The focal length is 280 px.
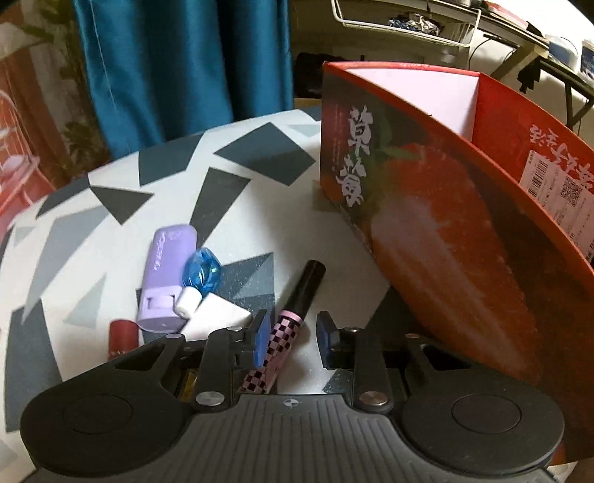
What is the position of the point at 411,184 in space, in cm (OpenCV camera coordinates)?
(6.5, -3.8, 14.0)

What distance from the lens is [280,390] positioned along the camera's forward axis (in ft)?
0.512

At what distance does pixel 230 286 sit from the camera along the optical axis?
20.5 centimetres

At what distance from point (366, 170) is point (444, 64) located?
1.217 meters

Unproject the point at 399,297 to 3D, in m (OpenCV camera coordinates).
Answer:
(0.078, 0.032, 0.194)

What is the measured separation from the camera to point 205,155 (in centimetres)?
32.8

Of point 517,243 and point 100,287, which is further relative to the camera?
point 100,287

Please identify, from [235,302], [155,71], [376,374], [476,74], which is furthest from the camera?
[155,71]

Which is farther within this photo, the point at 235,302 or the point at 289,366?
the point at 235,302

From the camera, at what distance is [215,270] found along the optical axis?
193 millimetres

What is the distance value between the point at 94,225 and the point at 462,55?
1.346 m

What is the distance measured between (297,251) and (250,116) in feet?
1.061

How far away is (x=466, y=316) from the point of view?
0.412 feet

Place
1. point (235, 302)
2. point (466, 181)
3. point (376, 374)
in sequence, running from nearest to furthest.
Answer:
point (376, 374)
point (466, 181)
point (235, 302)

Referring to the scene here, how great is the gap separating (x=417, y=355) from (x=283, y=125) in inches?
14.64

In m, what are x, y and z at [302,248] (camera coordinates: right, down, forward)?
(0.007, -0.004, 0.226)

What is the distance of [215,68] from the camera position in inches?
13.00

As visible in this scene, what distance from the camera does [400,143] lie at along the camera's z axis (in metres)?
0.136

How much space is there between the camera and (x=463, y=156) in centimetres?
9.8

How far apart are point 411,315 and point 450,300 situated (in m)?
0.050

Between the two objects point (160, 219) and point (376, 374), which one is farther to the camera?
point (160, 219)

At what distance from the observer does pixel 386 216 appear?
6.98 inches

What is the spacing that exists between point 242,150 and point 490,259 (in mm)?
305
